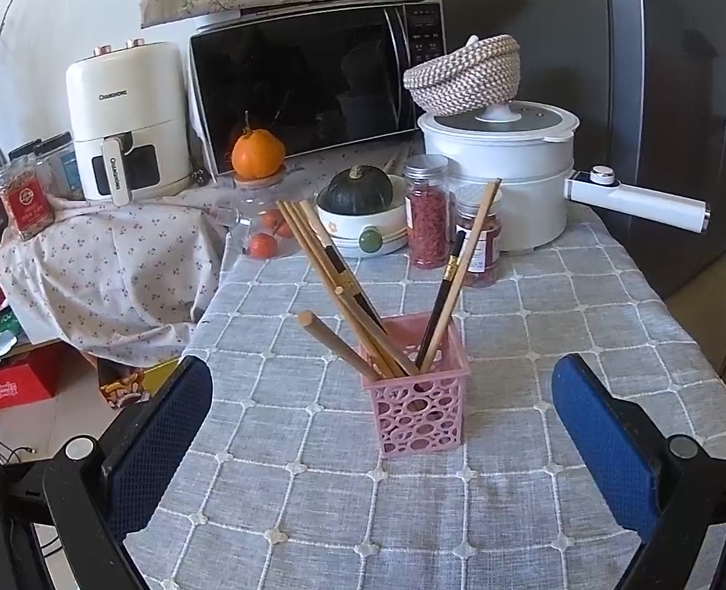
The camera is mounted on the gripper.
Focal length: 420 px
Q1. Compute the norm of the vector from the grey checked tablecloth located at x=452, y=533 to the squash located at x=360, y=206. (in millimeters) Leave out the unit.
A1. 444

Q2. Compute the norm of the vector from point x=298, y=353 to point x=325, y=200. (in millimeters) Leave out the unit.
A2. 250

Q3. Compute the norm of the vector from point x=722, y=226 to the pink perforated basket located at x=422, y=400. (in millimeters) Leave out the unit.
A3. 1095

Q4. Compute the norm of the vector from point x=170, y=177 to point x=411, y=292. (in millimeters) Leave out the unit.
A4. 497

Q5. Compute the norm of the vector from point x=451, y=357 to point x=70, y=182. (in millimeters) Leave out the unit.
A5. 805

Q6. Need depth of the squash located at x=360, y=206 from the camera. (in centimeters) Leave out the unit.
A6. 58.8

